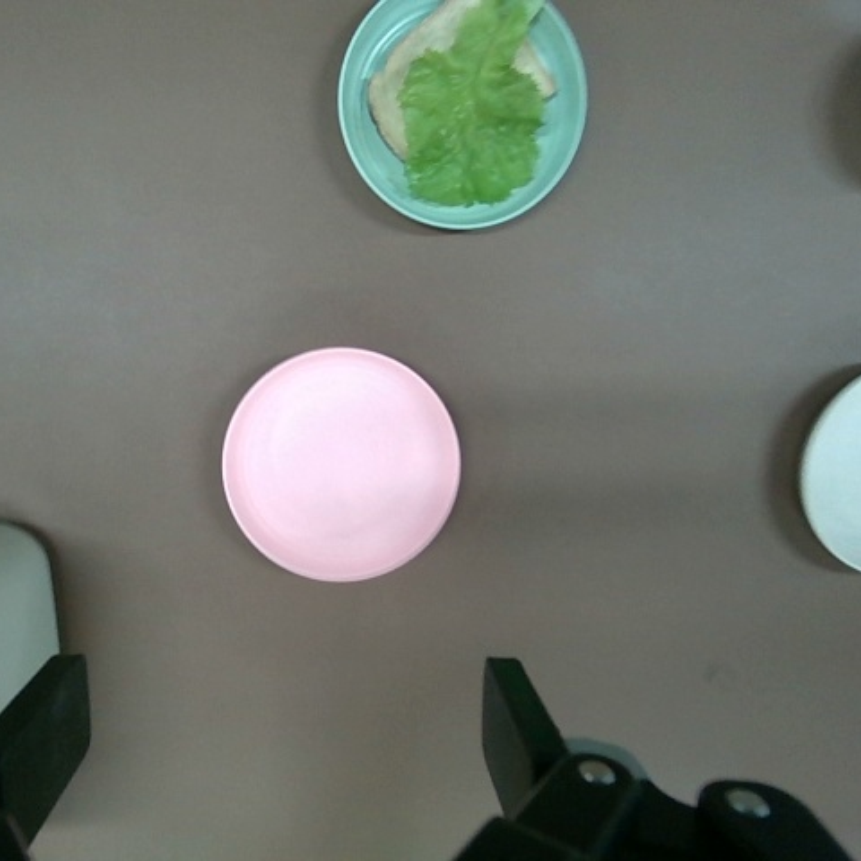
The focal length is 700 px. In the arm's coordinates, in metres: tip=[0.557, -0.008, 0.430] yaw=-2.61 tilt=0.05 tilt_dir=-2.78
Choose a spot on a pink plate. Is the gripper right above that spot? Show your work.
Pink plate: at (341, 447)
Going straight down, the gripper lands at: (290, 461)
Error right in the image ≈ 0.045 m
Error up in the image ≈ 0.011 m
Image right, in the arm's axes = (cos(yaw), sin(yaw)) = (cos(-2.61), sin(-2.61)) = (-0.862, -0.507)
Image up, in the arm's axes = (-sin(yaw), cos(yaw)) = (0.507, -0.862)
Move = error right × image right + error up × image up = 0.045 × (-0.862, -0.507) + 0.011 × (0.507, -0.862) = (-0.033, -0.032) m
Goal = tip + move = (0.557, -0.008) + (-0.033, -0.032) = (0.524, -0.040) m
Length of the move = √((-0.033)² + (-0.032)²) = 0.046 m
Lined up (within 0.02 m)? 0.046 ≥ 0.02, so no
